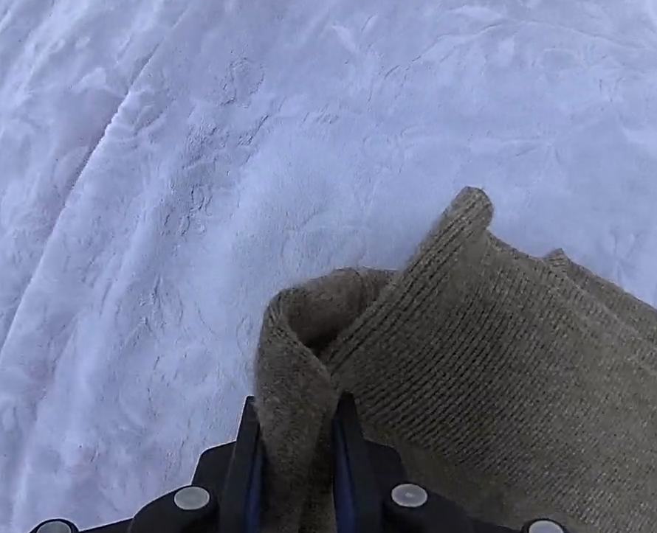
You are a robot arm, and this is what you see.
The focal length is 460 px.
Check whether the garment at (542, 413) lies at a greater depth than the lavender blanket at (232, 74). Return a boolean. False
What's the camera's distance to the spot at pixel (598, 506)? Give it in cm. I'd say 14.4 centimetres.
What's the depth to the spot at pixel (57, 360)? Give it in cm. Close to 22.9 centimetres.
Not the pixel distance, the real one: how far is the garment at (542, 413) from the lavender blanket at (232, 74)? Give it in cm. Close to 21.0 centimetres.
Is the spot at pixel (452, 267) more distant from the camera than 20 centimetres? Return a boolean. False
